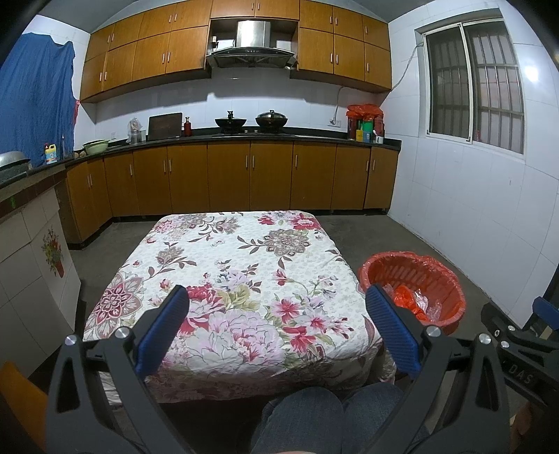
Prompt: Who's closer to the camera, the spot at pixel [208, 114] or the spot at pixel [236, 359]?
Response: The spot at pixel [236, 359] is the nearer one.

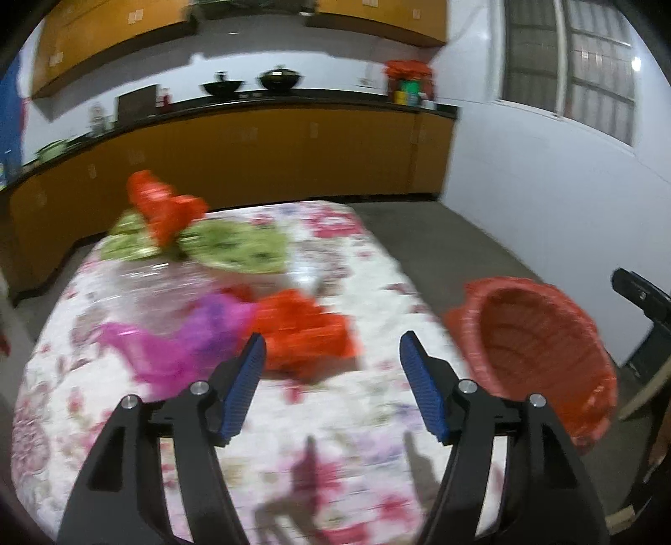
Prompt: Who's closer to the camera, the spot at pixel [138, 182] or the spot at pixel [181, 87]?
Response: The spot at pixel [138, 182] is the nearer one.

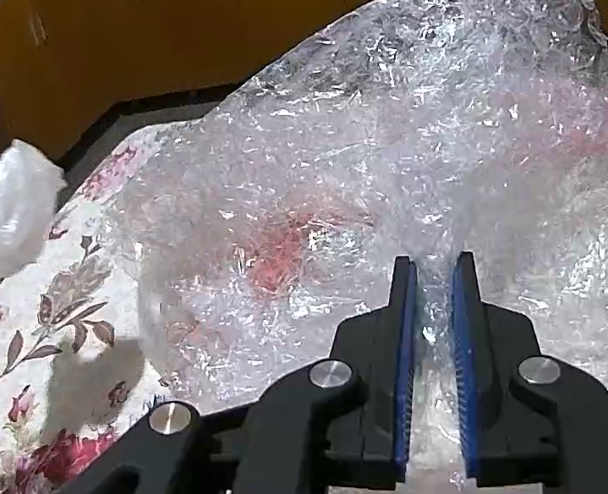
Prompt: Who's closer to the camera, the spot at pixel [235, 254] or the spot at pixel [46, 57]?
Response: The spot at pixel [235, 254] is the nearer one.

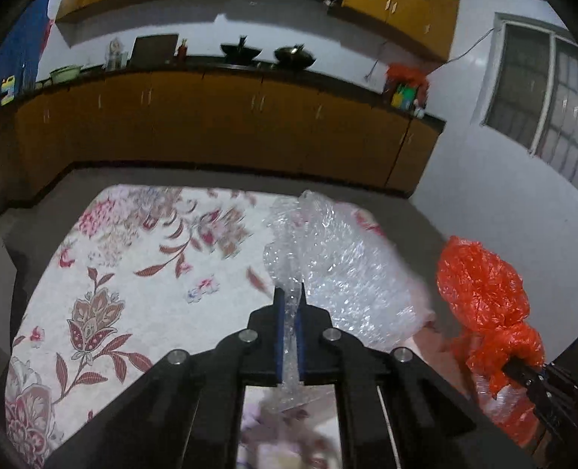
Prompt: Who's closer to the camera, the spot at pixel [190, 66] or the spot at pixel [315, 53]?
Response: The spot at pixel [190, 66] is the nearer one.

